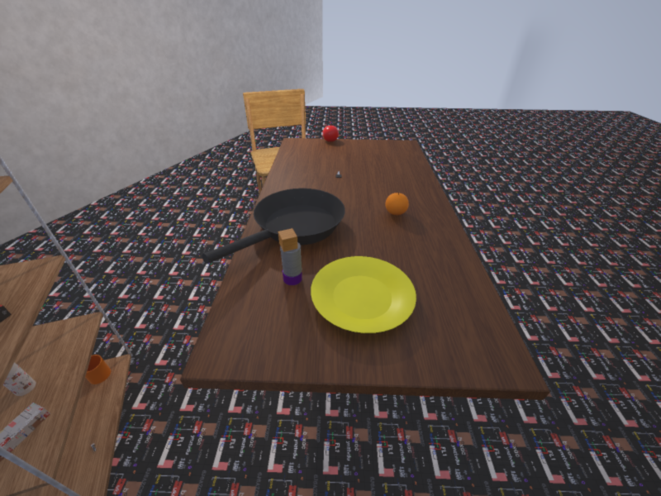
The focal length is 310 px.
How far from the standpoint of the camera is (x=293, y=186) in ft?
3.364

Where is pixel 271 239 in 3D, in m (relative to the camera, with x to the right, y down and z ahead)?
(-0.150, -0.022, 0.797)

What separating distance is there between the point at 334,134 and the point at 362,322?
95.4 cm

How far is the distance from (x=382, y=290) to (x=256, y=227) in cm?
38.4

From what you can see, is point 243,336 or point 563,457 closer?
point 243,336

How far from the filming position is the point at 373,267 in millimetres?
696

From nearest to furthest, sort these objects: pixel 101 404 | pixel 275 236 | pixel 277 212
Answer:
pixel 275 236 → pixel 277 212 → pixel 101 404

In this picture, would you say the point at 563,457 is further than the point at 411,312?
Yes

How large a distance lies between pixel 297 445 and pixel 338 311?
87.6 cm

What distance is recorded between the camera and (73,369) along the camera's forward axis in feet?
3.575

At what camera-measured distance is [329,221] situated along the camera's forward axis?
0.855 m

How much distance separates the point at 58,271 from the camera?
1.055 m

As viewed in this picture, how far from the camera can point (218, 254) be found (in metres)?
0.646

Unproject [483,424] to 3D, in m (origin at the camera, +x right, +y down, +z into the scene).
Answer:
(0.616, 0.709, 1.261)

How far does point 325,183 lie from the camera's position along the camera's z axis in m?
1.041

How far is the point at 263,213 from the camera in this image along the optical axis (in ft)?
2.797

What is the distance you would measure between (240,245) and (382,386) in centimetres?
40.5

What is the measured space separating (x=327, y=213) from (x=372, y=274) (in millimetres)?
273

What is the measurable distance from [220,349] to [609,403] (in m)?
1.655

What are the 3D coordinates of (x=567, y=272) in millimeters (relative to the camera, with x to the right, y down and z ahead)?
(1493, 154, 1977)

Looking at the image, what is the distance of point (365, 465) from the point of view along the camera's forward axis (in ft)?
3.758

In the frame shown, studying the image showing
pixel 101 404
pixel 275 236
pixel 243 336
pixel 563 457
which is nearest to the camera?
pixel 243 336
